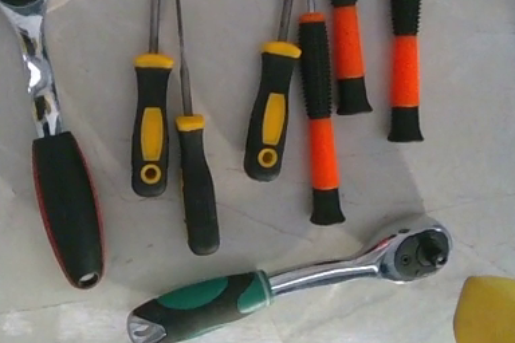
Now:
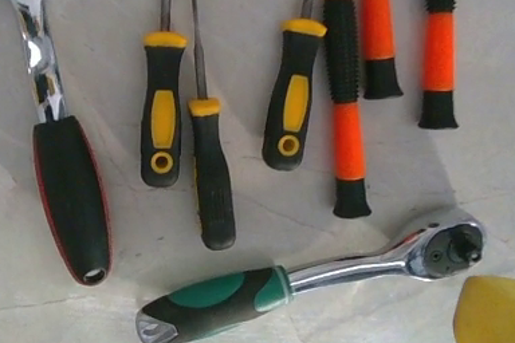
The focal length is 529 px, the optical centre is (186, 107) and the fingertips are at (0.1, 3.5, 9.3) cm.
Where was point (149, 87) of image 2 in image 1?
[139, 104]
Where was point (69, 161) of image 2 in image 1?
[65, 173]
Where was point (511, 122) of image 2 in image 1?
[473, 135]
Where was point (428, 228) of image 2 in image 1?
[398, 234]
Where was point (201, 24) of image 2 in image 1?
[187, 47]
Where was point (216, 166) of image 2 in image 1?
[201, 177]
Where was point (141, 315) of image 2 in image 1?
[132, 317]
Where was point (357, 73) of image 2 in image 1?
[330, 90]
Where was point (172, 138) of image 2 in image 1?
[160, 151]
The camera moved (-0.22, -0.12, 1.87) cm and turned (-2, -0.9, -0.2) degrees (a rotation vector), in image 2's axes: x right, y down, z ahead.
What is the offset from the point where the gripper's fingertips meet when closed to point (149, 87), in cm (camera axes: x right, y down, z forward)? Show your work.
Match in image 1: (139, 104)
Lens distortion: small
Without the rotation = (139, 104) rotated by (2, 0.9, 0.2) degrees = (147, 85)
Shift in x = 147 - 149 = -2 px, too small to triangulate
Estimated depth ≈ 20.6 cm
Right of the camera = (x - centre x) · depth / focal length = (149 - 186) · 20.6 / 529 = -1.4 cm
Down from the camera = (y - centre y) · depth / focal length = (87 - 107) · 20.6 / 529 = -0.8 cm
From the fingertips = (right, down, depth) - fingertips = (-1.4, -0.8, 20.6) - (0.1, 3.5, 9.3) = (-1.5, -4.3, 11.3) cm
Would closing now pinch that exact spot? no
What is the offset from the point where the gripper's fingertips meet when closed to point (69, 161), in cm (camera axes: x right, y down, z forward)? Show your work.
Match in image 1: (65, 173)
Lens distortion: small
Without the rotation = (65, 173) rotated by (2, 0.9, 0.2) degrees = (74, 154)
Shift in y = 154 - 161 = -7 px, too small to triangulate
Estimated depth ≈ 19.9 cm
Right of the camera = (x - centre x) · depth / focal length = (69 - 186) · 19.9 / 529 = -4.4 cm
Down from the camera = (y - centre y) · depth / focal length = (161 - 107) · 19.9 / 529 = 2.0 cm
From the fingertips = (right, down, depth) - fingertips = (-4.4, 2.0, 19.9) - (0.1, 3.5, 9.3) = (-4.5, -1.5, 10.6) cm
Would closing now pinch that exact spot? no
